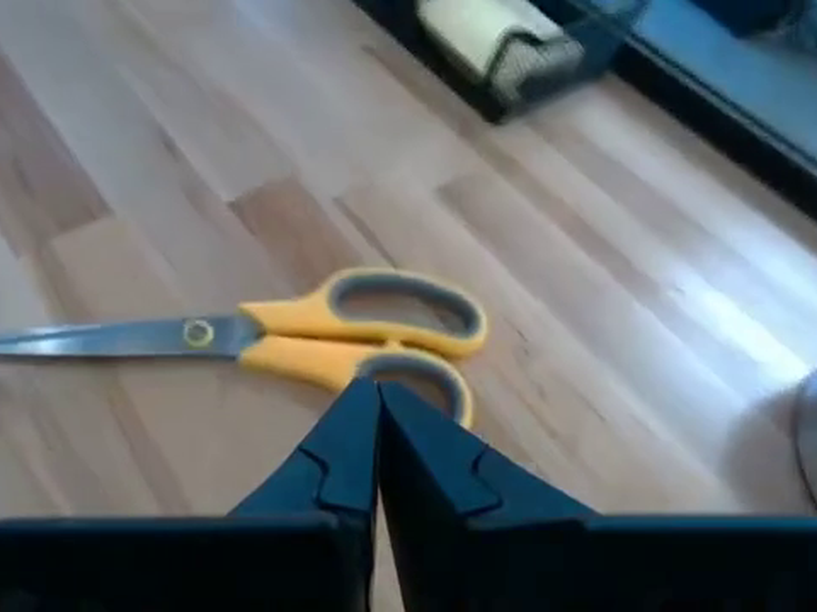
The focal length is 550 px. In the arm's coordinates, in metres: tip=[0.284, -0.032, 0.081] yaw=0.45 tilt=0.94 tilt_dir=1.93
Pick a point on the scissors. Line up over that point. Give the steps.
Scissors: pixel (297, 339)
Where the gripper would land: (328, 510)
Gap right in the image ≈ -0.013 m
Gap up in the image ≈ 0.063 m
Image right, in the arm's axes = (cos(yaw), sin(yaw)) = (cos(0.45), sin(0.45)) = (0.900, 0.435)
Image up, in the arm's axes = (-sin(yaw), cos(yaw)) = (-0.435, 0.900)
Move = gap right * image right + gap up * image up = -0.013 * (0.900, 0.435) + 0.063 * (-0.435, 0.900) = (-0.039, 0.051) m
New position = tip + move = (0.284, -0.032) + (-0.039, 0.051) = (0.245, 0.019) m
Length of the move = sqrt((-0.039)^2 + 0.051^2) = 0.064 m
Lined up before the move (within 0.02 m)? 0.064 >= 0.02, so no
